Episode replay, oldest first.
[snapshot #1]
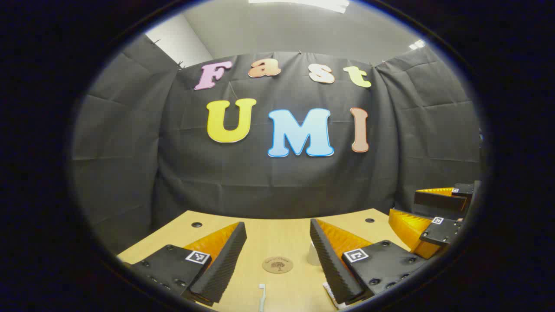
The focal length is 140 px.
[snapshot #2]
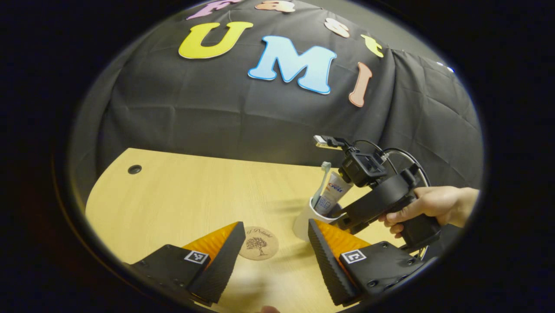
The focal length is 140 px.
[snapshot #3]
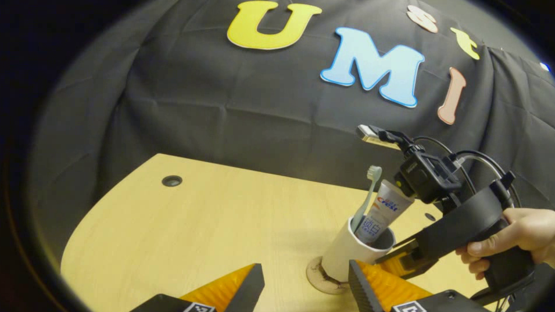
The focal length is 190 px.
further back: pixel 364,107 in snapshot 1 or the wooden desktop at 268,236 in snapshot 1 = pixel 364,107 in snapshot 1
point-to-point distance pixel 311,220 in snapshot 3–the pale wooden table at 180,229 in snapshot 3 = 31 centimetres
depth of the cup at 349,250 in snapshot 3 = 21 centimetres
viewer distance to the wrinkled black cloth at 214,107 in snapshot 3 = 73 centimetres
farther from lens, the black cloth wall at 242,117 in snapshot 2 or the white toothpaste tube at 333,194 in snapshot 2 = the black cloth wall
